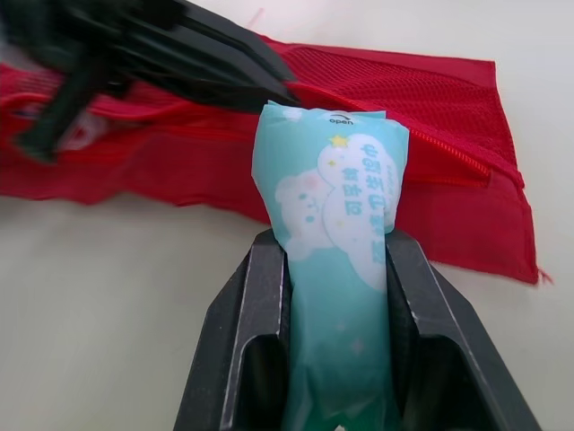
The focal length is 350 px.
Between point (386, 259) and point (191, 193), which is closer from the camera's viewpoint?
point (386, 259)

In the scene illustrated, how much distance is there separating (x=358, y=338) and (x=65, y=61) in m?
0.15

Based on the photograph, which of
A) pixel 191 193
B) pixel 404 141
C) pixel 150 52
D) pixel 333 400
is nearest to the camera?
pixel 333 400

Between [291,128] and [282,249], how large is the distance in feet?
0.10

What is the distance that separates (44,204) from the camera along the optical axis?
7.75 inches

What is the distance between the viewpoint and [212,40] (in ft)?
0.45

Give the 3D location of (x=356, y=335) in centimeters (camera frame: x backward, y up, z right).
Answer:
(-6.1, -2.1, 1.2)

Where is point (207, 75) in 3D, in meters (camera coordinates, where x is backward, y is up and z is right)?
(-0.135, 0.054, -0.031)

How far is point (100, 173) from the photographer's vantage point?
19.1cm

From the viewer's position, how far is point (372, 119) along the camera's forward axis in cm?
8.6

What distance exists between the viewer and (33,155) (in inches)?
5.34

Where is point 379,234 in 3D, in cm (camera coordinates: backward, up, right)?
(-6.9, -0.4, 1.8)

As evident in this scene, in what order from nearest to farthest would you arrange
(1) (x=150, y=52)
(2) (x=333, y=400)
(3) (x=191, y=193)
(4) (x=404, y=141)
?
(2) (x=333, y=400) → (4) (x=404, y=141) → (1) (x=150, y=52) → (3) (x=191, y=193)

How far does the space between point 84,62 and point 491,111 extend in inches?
7.27

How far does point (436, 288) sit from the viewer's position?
2.40 inches

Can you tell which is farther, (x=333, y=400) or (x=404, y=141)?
(x=404, y=141)

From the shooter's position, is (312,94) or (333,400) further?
(312,94)

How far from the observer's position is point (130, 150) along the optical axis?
186 millimetres

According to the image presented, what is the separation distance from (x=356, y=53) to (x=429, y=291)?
177 millimetres

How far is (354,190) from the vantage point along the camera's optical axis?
0.07 meters

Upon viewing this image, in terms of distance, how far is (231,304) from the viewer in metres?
0.06

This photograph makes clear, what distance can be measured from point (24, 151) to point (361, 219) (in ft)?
0.45

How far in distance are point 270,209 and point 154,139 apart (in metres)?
0.13
